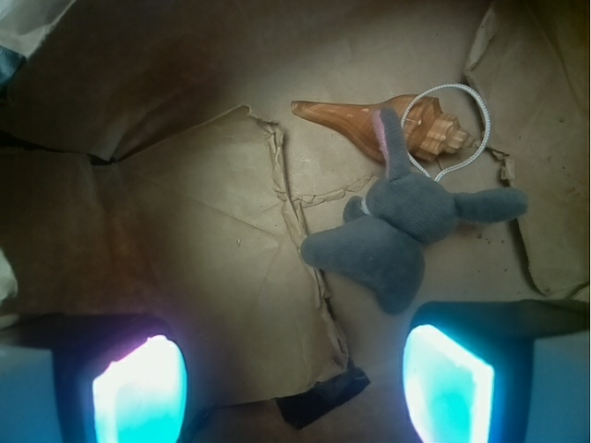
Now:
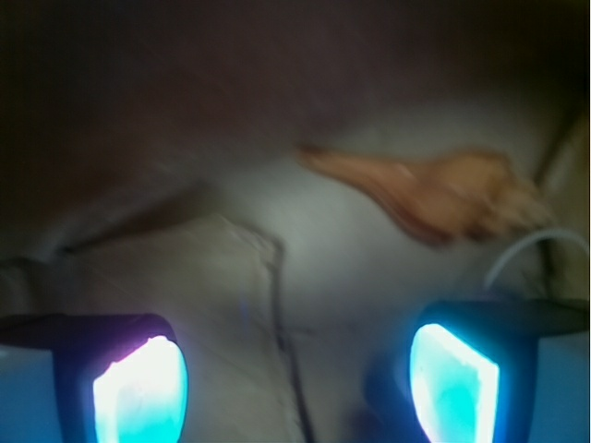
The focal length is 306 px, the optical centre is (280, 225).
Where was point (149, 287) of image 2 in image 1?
[187, 177]
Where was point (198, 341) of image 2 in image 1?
[229, 213]
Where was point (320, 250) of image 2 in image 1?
[318, 130]
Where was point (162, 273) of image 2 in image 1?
[196, 165]
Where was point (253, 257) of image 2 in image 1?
[268, 142]
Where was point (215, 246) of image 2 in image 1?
[238, 137]
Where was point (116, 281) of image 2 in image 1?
[159, 177]
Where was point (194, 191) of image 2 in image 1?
[218, 95]
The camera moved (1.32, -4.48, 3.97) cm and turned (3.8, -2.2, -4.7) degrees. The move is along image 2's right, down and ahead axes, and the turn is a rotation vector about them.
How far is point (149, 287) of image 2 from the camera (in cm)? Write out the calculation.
In image 1: (187, 177)
Lens distortion: small
Corrected for the turn = (187, 177) rotated by (-3.8, 2.2, 4.7) degrees = (204, 191)
Disparity in y = 191 - 287 = -96 px
Pixels from centre = 191 - 225 = -34 px
Depth = (focal length × move down - pixels from centre × move ahead) / disparity = (306 × (-4.48) - (-34) × 3.97) / (-96) = (-1370.88 - (-134.98)) / (-96) = -1235.9 / (-96) = 12.9 cm
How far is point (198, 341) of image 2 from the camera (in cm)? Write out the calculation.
In image 1: (229, 213)
Lens distortion: small
Corrected for the turn = (229, 213) rotated by (-3.8, 2.2, 4.7) degrees = (241, 230)
Disparity in y = 230 - 341 = -111 px
Pixels from centre = 230 - 225 = 5 px
Depth = (focal length × move down - pixels from centre × move ahead) / disparity = (306 × (-4.48) - 5 × 3.97) / (-111) = (-1370.88 - 19.85) / (-111) = -1390.73 / (-111) = 12.5 cm
